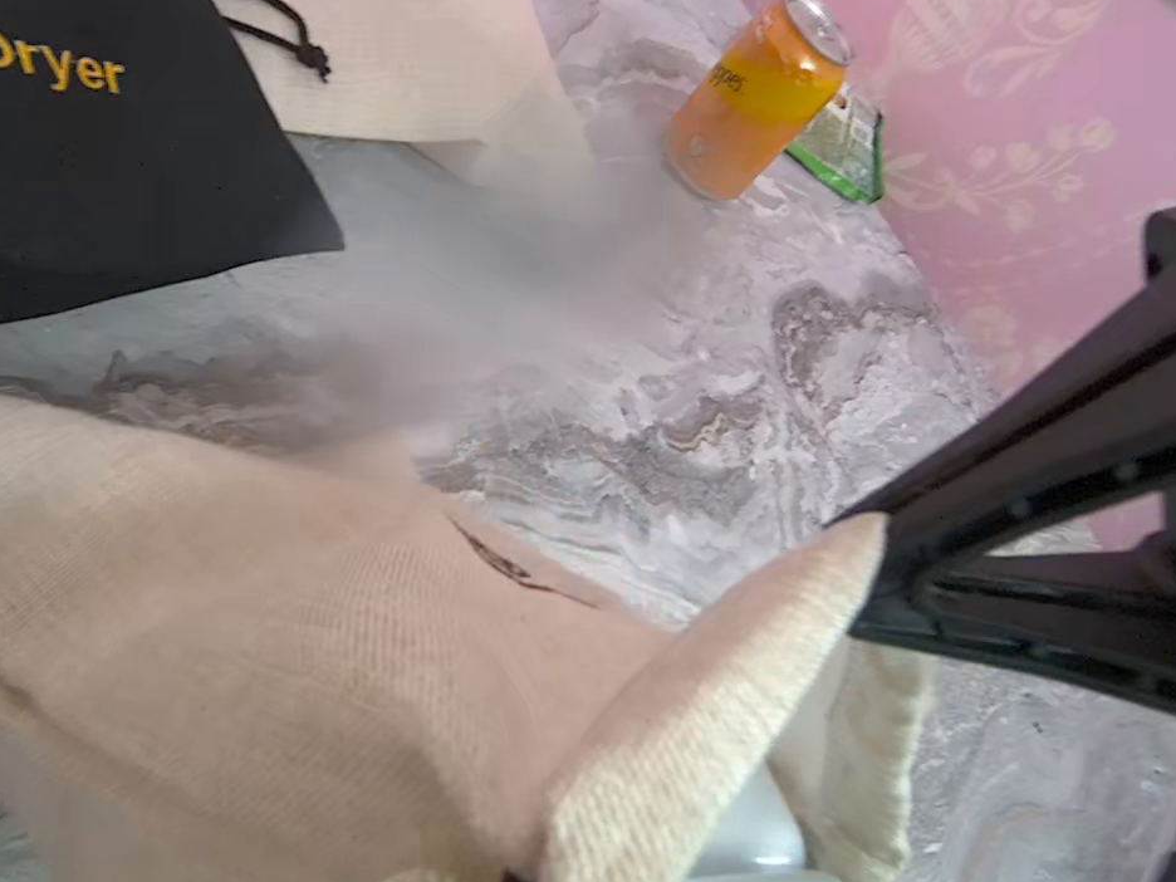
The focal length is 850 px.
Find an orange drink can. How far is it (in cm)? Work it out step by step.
Location: (777, 74)
Edge pixels: (718, 61), (797, 134)
Apparent span = sqrt((797 - 718)^2 + (134 - 61)^2) = 108 px
Actual span: about 6.3 cm
Distance = focal length * actual span / apparent span = 850 * 6.3 / 108 = 49.6 cm
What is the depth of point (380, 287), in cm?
37.9
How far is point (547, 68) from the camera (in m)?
0.412
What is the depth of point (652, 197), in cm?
53.0
